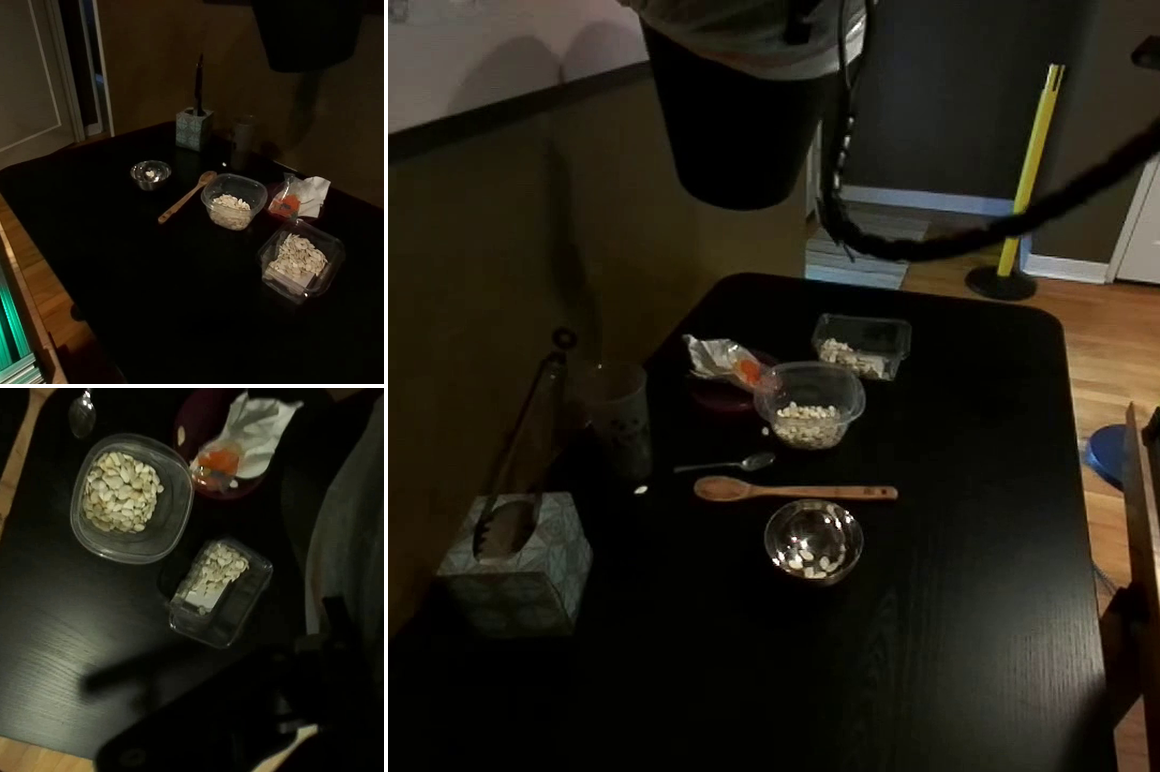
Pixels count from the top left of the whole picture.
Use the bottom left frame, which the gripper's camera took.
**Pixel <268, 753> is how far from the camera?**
0.115 metres

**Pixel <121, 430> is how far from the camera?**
0.678 metres

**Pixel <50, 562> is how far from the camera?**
0.697 metres

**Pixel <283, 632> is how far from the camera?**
0.920 metres

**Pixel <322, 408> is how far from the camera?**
0.794 metres

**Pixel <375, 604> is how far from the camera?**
0.120 metres

